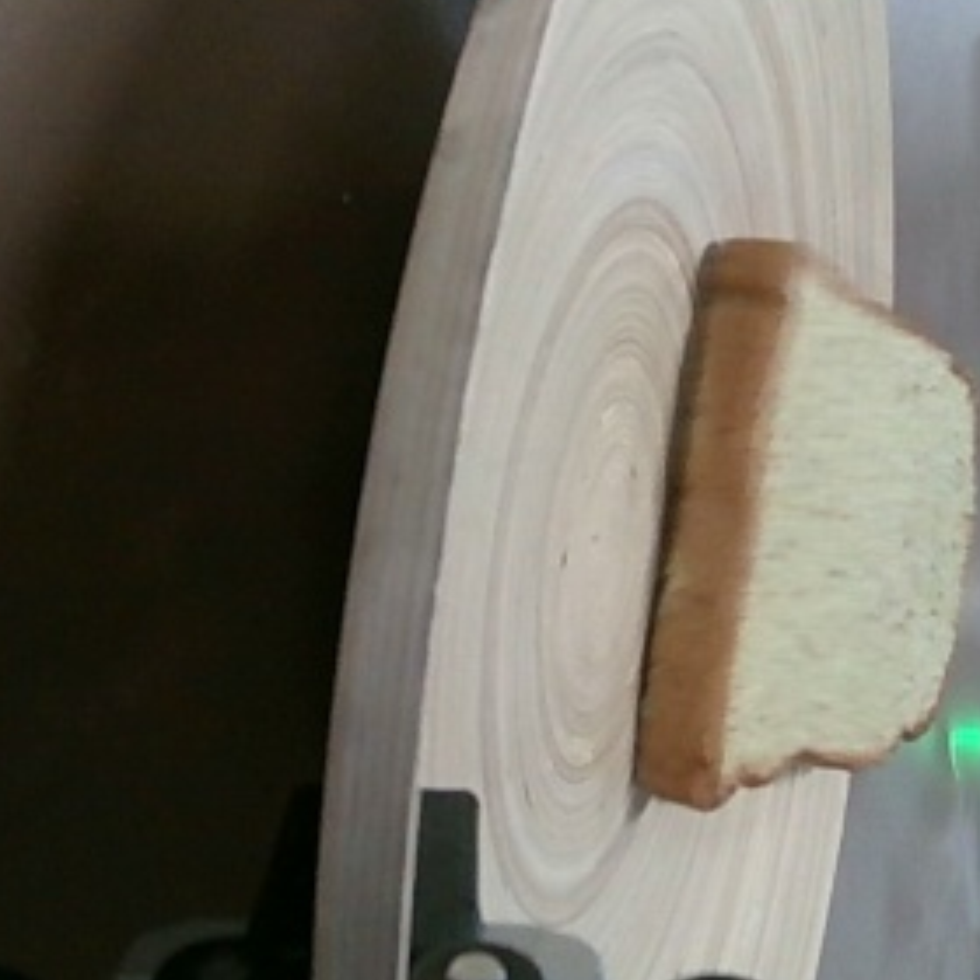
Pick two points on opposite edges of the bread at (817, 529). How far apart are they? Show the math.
Real size ~ 10.1 cm
Edges: (787, 772), (848, 289)
Apparent size = sqrt((848 - 787)**2 + (772 - 289)**2) = 487 px
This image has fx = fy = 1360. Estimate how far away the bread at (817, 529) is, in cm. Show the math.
Distance from the camera = focal length * real size / apparent size = 1360 * 10.1 / 487 = 28.2 cm
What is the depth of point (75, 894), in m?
0.148
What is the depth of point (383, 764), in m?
0.112
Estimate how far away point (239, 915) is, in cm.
17.6
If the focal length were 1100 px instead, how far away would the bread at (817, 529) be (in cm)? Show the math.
Distance from the camera = focal length * real size / apparent size = 1100 * 10.1 / 487 = 22.8 cm
